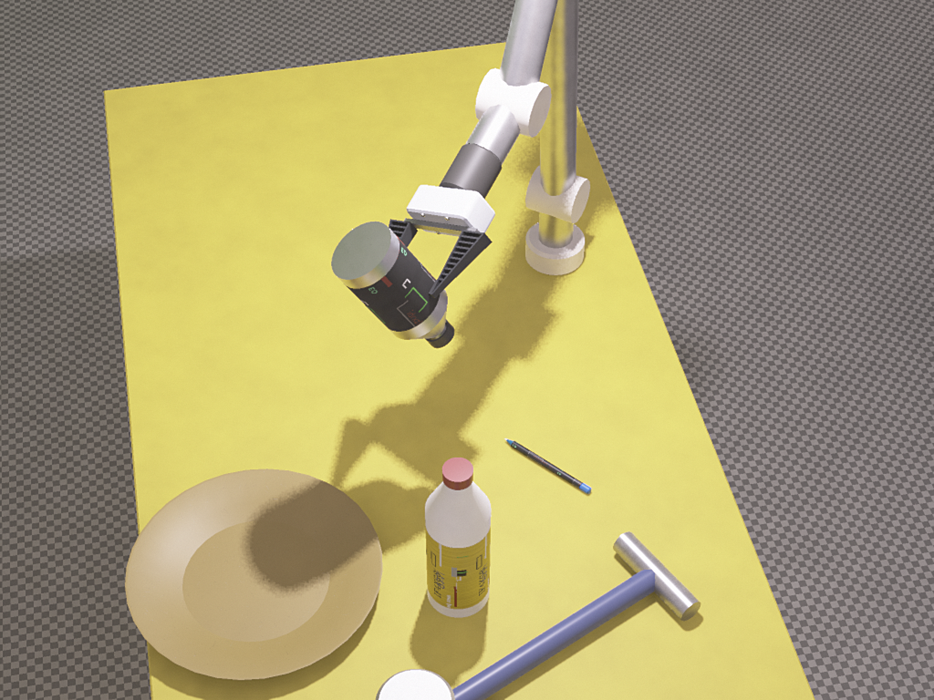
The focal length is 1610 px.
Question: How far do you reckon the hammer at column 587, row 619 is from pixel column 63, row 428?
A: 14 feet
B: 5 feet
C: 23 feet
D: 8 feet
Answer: B

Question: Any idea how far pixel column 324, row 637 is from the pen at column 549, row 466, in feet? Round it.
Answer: 1 foot

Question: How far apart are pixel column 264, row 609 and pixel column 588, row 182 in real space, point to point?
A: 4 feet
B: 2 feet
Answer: B

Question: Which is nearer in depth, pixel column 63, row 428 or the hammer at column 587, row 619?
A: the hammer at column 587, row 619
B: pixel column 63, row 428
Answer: A

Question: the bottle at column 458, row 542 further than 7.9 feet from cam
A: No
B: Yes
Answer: A

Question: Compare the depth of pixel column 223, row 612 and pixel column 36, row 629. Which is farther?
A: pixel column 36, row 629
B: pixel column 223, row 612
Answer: A

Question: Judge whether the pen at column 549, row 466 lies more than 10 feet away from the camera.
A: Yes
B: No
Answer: B

